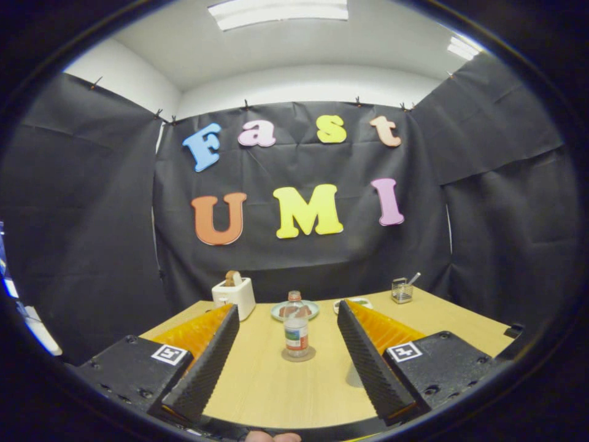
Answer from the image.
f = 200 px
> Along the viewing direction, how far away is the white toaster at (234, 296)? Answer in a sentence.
The camera depth at the white toaster at (234, 296) is 26.9 inches.
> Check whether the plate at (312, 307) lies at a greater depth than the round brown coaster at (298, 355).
Yes.
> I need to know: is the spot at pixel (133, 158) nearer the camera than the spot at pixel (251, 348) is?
No.
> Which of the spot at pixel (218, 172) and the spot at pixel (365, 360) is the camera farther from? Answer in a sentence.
Between the spot at pixel (218, 172) and the spot at pixel (365, 360), the more distant from the lens is the spot at pixel (218, 172).
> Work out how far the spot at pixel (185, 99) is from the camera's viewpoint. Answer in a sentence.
Relative to the camera, the spot at pixel (185, 99) sits at a depth of 59.0 inches.
